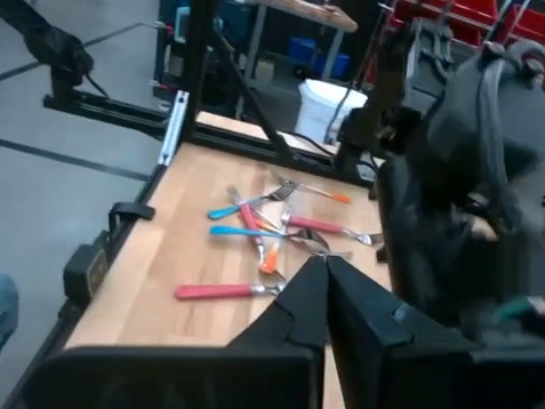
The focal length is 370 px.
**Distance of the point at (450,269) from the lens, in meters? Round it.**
0.22 meters.

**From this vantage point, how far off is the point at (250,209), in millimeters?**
638 millimeters.

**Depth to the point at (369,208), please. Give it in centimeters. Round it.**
75 centimeters.

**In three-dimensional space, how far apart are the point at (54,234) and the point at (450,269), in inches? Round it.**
70 inches.

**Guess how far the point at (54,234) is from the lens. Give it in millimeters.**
1650 millimeters.

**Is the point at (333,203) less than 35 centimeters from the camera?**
No.

